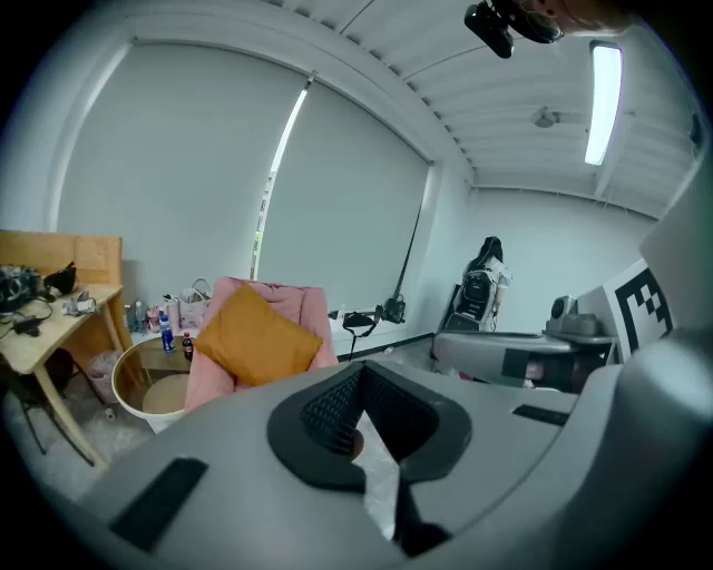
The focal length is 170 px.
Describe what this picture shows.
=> A fisheye view past a grey and black gripper shows a room with lowered window blinds, a pink armchair holding a mustard-orange pillow, a small round table and a wooden desk with items on it.
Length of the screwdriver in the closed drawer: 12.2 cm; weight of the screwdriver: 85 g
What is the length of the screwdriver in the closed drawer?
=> 12.2 cm
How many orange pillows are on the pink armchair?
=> One
Please verify whether the lens is less than 80 centimetres from the point at 359,179. Reply YES or NO.
=> NO
Pick the nearer of the chair at 292,297 and the pillow at 253,333.
=> pillow
How far does the camera sit from the point at 384,129 in centimetres? No need to be exact. Leave out the unit.
=> 135
